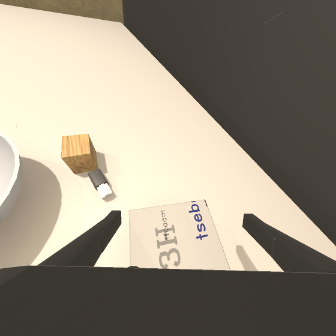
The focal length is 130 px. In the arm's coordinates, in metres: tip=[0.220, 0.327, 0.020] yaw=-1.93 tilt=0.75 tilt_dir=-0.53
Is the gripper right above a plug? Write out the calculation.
Plug: at (100, 184)
Where the gripper would land if lowered straight down: (179, 220)
Offset right in the image ≈ -0.079 m
Offset up in the image ≈ 0.044 m
Image right, in the arm's axes = (cos(yaw), sin(yaw)) = (cos(-1.93), sin(-1.93)) = (-0.352, -0.936)
Image up, in the arm's axes = (-sin(yaw), cos(yaw)) = (0.936, -0.352)
Move = offset right * image right + offset up * image up = -0.079 * (-0.352, -0.936) + 0.044 * (0.936, -0.352) = (0.069, 0.058) m
Goal = tip + move = (0.220, 0.327) + (0.069, 0.058) = (0.289, 0.385) m
Length of the move = sqrt(0.069^2 + 0.058^2) = 0.090 m
Lined up (within 0.02 m)? 0.090 >= 0.02, so no
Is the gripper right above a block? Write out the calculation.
Block: at (79, 153)
Where the gripper would land if lowered straight down: (179, 220)
Offset right in the image ≈ -0.103 m
Offset up in the image ≈ 0.068 m
Image right, in the arm's axes = (cos(yaw), sin(yaw)) = (cos(-1.93), sin(-1.93)) = (-0.352, -0.936)
Image up, in the arm's axes = (-sin(yaw), cos(yaw)) = (0.936, -0.352)
Move = offset right * image right + offset up * image up = -0.103 * (-0.352, -0.936) + 0.068 * (0.936, -0.352) = (0.100, 0.072) m
Goal = tip + move = (0.220, 0.327) + (0.100, 0.072) = (0.320, 0.399) m
Length of the move = sqrt(0.100^2 + 0.072^2) = 0.123 m
Lined up (within 0.02 m)? 0.123 >= 0.02, so no
